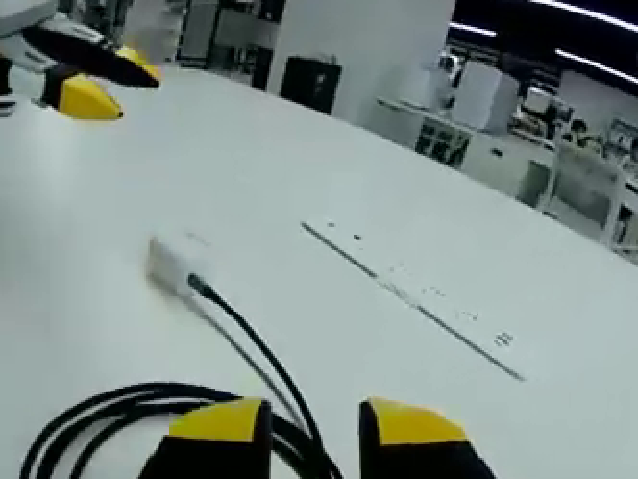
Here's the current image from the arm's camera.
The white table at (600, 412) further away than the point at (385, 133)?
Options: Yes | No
No

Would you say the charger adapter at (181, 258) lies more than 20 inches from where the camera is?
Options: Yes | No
No

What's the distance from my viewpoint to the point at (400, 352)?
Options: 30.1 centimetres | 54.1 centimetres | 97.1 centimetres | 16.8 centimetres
30.1 centimetres

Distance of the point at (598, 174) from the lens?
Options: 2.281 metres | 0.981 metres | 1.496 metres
1.496 metres

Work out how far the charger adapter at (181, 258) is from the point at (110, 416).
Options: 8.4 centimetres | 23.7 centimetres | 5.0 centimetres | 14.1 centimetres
14.1 centimetres

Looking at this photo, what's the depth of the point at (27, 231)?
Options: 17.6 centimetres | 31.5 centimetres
31.5 centimetres

